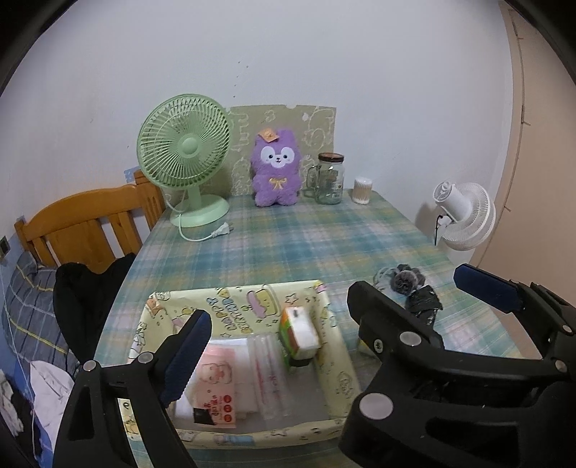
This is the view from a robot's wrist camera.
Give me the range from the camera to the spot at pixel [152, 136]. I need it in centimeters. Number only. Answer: 33.2
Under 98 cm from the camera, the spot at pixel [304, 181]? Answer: yes
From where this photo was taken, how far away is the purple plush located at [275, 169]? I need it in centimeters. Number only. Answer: 55.8
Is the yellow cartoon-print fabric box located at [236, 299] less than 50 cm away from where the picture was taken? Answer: yes
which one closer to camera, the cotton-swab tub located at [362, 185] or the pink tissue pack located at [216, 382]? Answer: pink tissue pack
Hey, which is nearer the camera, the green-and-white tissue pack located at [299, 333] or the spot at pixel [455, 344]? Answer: green-and-white tissue pack located at [299, 333]
